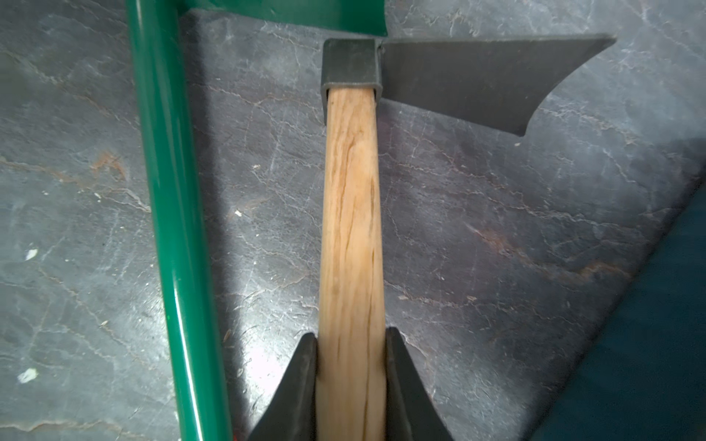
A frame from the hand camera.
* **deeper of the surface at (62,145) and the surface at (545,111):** surface at (545,111)
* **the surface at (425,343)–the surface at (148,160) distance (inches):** 7.3
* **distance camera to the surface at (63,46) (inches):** 5.4
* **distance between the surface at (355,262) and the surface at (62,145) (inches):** 6.9
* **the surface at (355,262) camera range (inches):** 3.5
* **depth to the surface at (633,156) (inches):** 7.4
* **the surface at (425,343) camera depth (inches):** 6.3
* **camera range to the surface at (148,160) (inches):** 4.7
